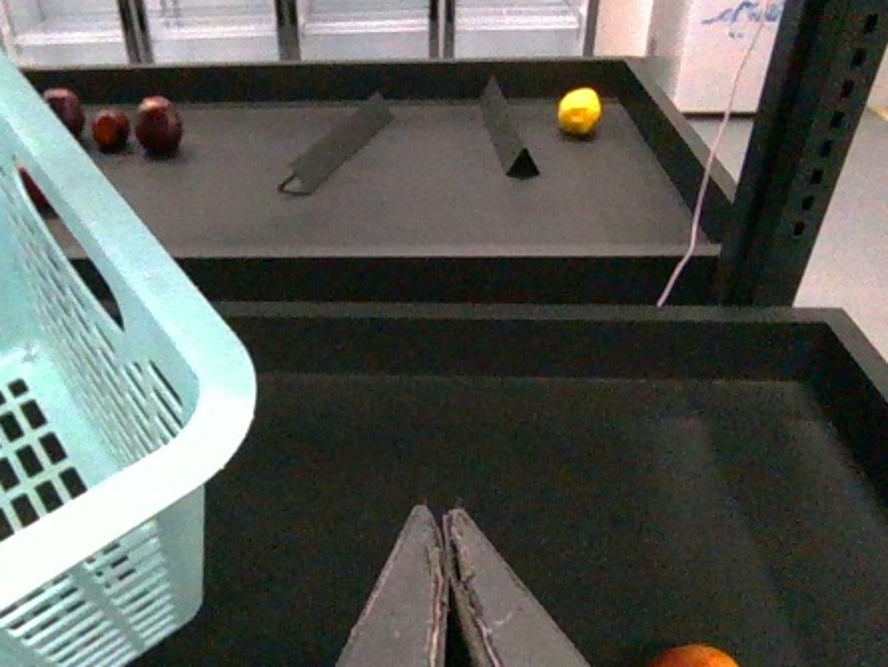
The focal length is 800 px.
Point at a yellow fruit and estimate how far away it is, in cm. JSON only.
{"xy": [583, 110], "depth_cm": 127.5}
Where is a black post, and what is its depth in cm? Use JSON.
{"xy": [813, 92], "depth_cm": 66.2}
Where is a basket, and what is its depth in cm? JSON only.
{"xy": [136, 270], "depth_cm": 25.6}
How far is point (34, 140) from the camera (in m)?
0.30
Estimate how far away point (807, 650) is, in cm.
54.0
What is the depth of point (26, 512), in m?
0.41
